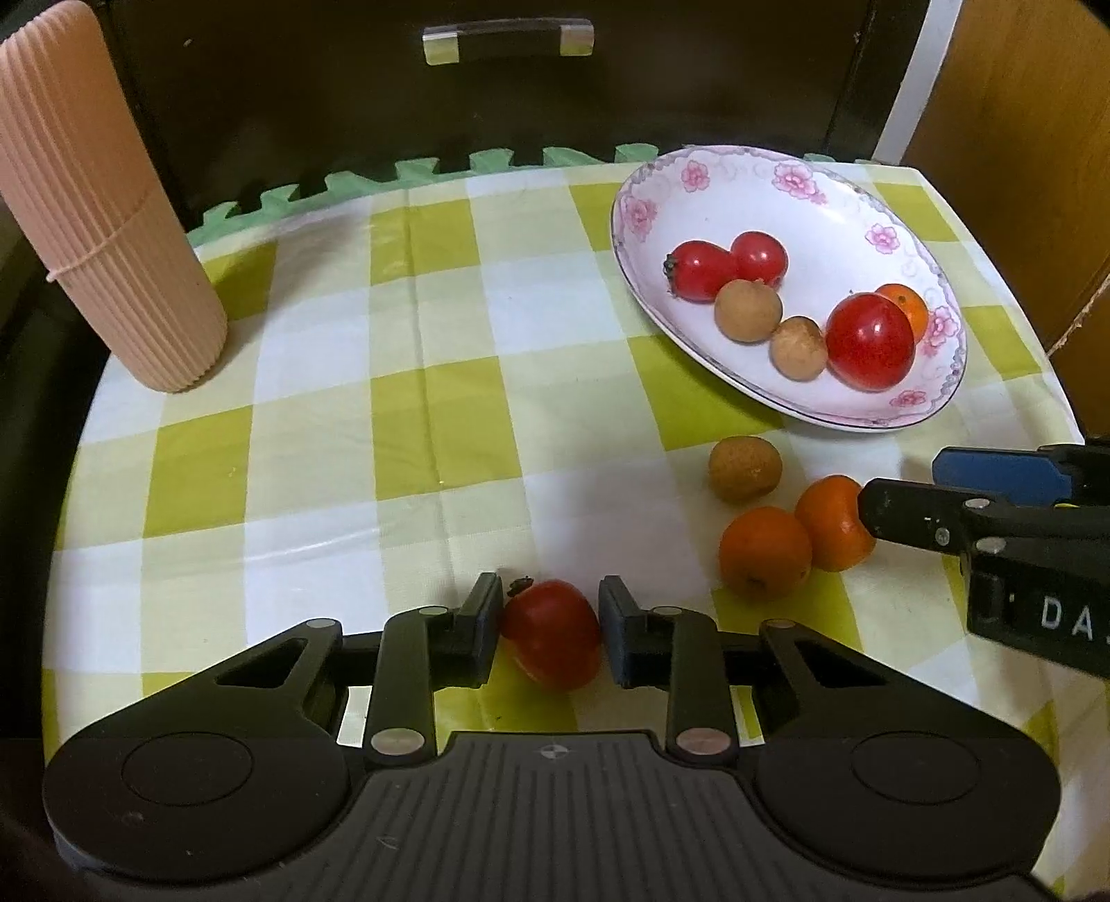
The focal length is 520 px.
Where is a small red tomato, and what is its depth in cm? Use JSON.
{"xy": [551, 641], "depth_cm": 14.2}
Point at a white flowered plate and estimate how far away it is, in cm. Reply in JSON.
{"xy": [797, 222], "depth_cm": 24.7}
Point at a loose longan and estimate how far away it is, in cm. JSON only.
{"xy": [744, 468], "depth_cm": 17.7}
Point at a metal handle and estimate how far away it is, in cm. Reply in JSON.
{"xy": [510, 41], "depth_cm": 20.5}
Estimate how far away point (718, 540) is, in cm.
18.6
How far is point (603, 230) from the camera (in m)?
0.25
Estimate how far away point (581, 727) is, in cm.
15.6
